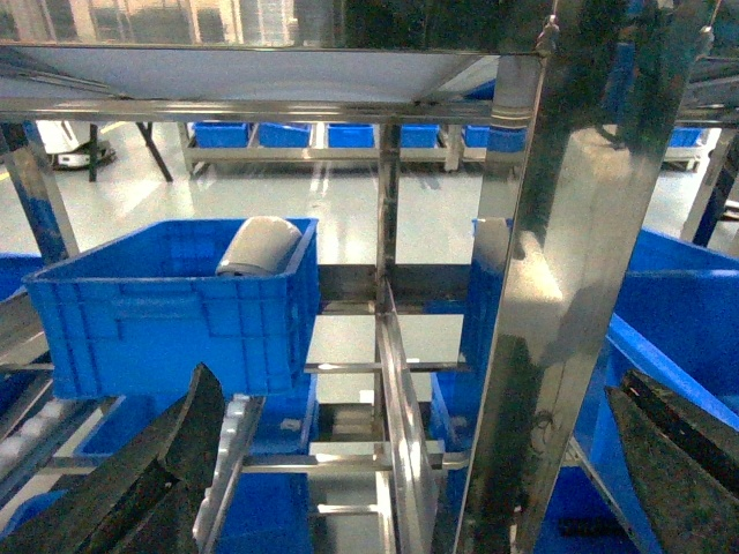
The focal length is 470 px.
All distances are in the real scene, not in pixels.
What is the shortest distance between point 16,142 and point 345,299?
0.669 m

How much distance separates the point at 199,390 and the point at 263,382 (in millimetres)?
536

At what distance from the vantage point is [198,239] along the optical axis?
37.67 inches

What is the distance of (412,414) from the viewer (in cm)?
56.0

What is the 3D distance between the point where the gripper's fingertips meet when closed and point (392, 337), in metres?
0.689

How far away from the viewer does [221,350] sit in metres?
0.584

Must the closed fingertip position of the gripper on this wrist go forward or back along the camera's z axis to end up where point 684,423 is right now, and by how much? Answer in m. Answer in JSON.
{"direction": "back", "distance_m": 0.020}

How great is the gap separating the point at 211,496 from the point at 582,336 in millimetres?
440

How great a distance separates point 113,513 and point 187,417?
0.064 feet

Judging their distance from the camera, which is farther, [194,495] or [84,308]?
[84,308]

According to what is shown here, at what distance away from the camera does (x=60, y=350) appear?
57.7 centimetres

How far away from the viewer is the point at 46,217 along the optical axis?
897mm

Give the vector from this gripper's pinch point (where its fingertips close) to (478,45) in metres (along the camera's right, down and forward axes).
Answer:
(0.014, -0.080, 0.010)

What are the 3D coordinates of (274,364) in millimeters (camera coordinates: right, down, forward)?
(-138, 98, 598)

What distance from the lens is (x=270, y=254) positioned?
81.7cm

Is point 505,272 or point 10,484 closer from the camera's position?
point 505,272

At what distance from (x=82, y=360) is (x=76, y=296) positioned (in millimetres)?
89

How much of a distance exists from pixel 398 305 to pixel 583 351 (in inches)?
33.94

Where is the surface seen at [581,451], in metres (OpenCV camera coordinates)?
(0.217, 0.181, 0.511)

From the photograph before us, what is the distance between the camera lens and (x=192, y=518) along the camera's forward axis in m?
0.085

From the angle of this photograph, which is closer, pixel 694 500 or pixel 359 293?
pixel 694 500

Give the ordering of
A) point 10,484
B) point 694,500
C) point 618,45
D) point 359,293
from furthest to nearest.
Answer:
point 359,293 → point 10,484 → point 618,45 → point 694,500

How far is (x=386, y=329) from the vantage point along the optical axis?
2.684ft

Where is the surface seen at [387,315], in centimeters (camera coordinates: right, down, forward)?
(0.9, 5.2, 85.3)

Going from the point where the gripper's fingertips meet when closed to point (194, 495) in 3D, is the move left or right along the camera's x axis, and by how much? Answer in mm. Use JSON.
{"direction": "left", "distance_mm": 43}

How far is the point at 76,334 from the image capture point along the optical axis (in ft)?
1.867

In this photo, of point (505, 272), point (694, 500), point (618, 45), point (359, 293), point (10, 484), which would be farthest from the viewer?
point (359, 293)
